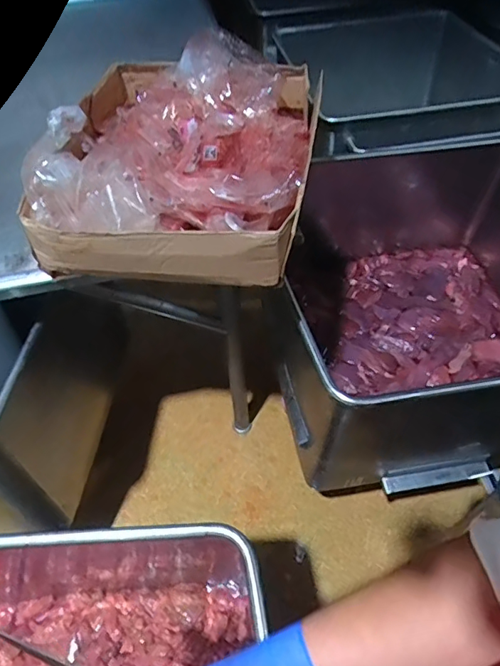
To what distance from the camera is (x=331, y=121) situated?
4.136 feet

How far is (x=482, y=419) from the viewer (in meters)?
1.186

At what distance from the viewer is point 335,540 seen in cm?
128.9

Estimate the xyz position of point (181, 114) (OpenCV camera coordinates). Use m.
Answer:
(-0.107, -0.340, 0.779)

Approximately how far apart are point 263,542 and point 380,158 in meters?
1.054

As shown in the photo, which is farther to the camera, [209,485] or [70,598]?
[209,485]

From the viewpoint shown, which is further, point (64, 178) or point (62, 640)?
point (62, 640)

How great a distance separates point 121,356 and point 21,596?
0.730m

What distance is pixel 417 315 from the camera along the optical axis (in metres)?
1.299

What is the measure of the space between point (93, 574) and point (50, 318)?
74.8 centimetres

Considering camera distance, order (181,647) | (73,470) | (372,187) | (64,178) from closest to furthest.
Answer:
(64,178)
(181,647)
(73,470)
(372,187)

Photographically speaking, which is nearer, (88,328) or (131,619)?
(131,619)

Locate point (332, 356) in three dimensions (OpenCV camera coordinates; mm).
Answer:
(209, 60, 1265)

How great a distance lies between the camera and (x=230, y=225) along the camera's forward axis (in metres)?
0.719

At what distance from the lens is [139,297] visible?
37.02 inches

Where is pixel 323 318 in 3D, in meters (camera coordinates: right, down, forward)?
(0.194, -0.037, 1.311)

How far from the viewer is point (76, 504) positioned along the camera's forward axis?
1111 millimetres

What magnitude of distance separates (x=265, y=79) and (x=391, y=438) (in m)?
0.829

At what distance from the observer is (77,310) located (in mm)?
1497

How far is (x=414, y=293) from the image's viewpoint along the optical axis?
1.340m

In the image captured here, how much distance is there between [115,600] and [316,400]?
0.588m

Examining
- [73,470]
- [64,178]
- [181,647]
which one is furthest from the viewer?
[73,470]

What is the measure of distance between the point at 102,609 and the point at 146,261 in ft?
2.437
